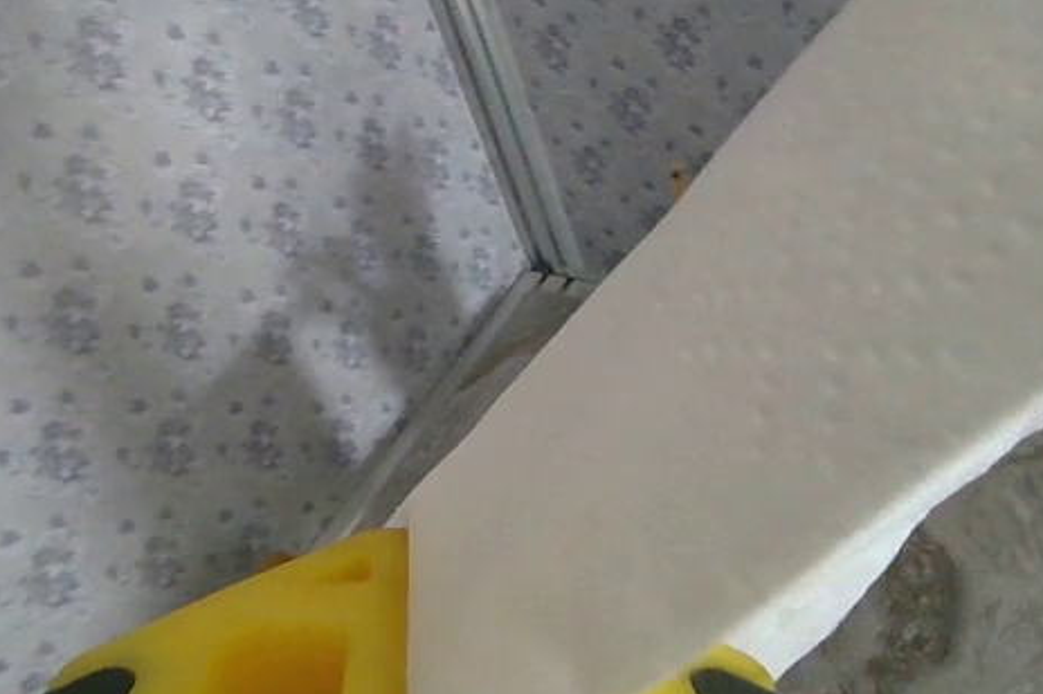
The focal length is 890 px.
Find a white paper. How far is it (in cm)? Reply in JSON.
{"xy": [864, 306], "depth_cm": 5.2}
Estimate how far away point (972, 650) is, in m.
0.501
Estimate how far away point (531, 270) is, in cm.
94.5
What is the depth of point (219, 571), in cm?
69.3
